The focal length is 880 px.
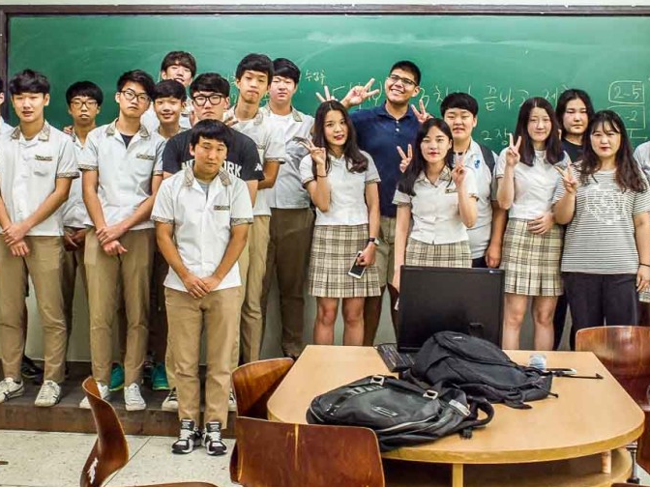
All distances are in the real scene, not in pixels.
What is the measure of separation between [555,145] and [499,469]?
247 cm

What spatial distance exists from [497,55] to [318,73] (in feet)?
3.53

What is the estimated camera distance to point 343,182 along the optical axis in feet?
14.8

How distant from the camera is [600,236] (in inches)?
169

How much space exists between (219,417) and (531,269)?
174 cm

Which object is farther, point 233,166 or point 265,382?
point 233,166

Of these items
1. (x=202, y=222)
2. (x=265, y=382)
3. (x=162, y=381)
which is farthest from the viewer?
(x=162, y=381)

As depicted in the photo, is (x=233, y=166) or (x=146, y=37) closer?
(x=233, y=166)

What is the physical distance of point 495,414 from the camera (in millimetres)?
2431

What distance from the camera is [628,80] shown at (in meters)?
5.15

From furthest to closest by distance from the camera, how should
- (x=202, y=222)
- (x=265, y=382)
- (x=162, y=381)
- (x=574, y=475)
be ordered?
(x=162, y=381), (x=202, y=222), (x=265, y=382), (x=574, y=475)

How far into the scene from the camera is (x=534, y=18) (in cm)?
517

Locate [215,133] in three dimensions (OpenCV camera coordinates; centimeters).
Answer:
(-49, -49, 391)

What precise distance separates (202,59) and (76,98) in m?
0.80

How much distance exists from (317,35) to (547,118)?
156cm

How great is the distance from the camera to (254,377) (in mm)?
2774

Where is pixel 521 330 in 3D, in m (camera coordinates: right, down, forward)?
(1.16, 0.52, 5.19)

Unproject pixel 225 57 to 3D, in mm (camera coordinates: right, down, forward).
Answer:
(-603, -1132, 5304)

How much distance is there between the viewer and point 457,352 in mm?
2660

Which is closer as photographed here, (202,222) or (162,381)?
(202,222)

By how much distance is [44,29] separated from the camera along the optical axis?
5366 mm

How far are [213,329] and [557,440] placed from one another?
2.20 m

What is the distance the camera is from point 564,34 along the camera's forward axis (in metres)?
5.15
